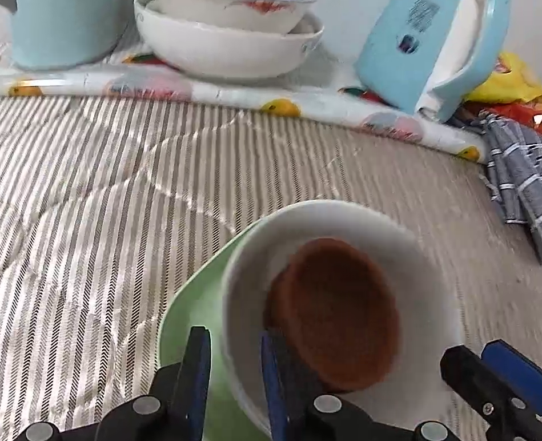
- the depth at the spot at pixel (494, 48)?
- Around 267 millimetres.
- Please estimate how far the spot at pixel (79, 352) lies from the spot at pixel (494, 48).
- That's roughly 427 millimetres.
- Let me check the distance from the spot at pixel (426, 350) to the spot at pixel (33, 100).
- 377 millimetres or so.
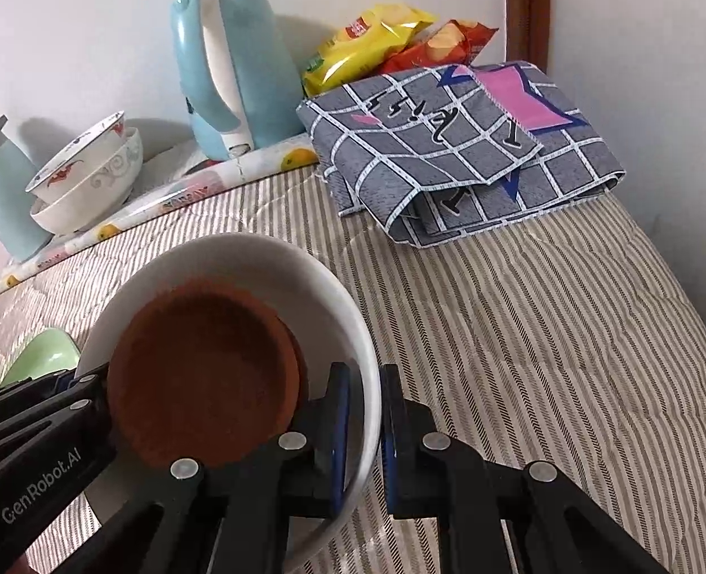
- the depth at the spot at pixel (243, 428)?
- Around 115 millimetres.
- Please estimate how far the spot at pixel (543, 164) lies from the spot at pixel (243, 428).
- That's roughly 306 millimetres.
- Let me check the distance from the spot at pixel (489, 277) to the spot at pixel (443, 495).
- 198 millimetres or so.
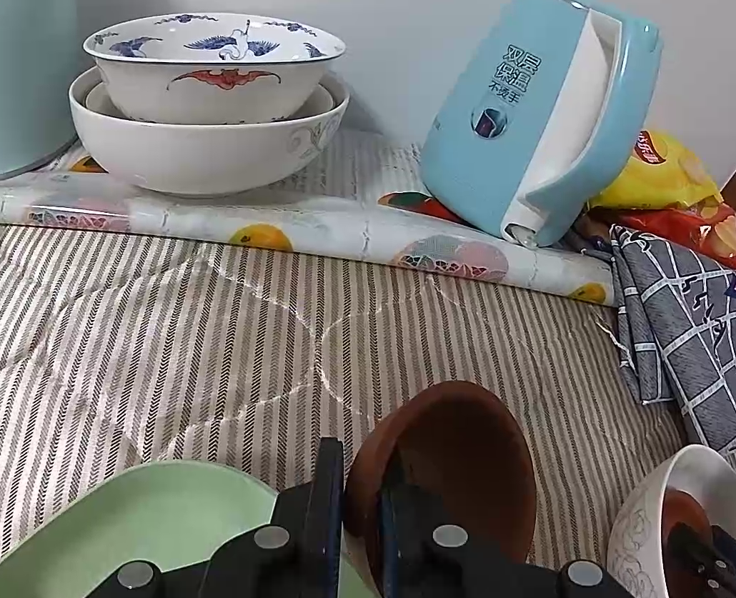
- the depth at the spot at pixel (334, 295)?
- Around 264 millimetres.
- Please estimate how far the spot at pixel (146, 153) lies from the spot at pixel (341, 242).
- That's roughly 129 millimetres.
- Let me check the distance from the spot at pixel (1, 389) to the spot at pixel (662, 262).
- 445 millimetres or so.
